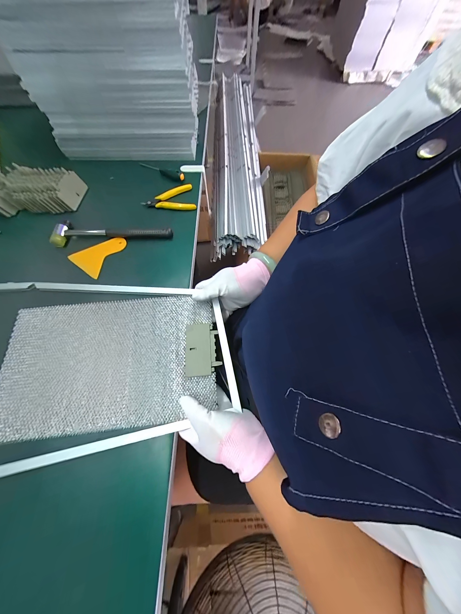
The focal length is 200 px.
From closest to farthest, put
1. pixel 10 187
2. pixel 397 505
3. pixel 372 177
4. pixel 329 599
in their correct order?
pixel 397 505, pixel 372 177, pixel 329 599, pixel 10 187

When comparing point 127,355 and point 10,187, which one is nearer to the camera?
point 127,355

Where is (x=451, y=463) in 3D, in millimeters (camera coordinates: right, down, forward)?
(98, 70, 89)

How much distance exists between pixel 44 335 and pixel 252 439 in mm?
368

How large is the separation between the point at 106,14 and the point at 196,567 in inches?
51.56

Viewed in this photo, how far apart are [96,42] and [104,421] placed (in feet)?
2.195

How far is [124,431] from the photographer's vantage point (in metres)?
0.279

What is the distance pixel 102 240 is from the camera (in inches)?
16.51

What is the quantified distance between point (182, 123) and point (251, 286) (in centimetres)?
44.0

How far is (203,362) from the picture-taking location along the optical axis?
12.56 inches

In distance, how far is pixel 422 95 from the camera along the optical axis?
0.145 m

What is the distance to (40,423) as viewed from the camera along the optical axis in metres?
0.284

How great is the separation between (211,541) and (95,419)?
0.692 m

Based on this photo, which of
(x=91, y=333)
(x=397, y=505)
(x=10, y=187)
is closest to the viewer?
(x=397, y=505)

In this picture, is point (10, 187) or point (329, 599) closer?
point (329, 599)

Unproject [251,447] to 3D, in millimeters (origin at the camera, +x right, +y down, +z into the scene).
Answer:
(24, 161, 228)

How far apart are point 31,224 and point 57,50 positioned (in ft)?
1.137

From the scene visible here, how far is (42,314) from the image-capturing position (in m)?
0.346

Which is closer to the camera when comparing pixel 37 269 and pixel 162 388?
pixel 162 388

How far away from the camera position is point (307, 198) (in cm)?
35.1

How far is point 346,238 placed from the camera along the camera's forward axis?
0.167 m

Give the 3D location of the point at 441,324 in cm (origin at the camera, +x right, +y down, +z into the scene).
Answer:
(12.4, 1.0, 11.8)

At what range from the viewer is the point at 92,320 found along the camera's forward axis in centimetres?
34.9
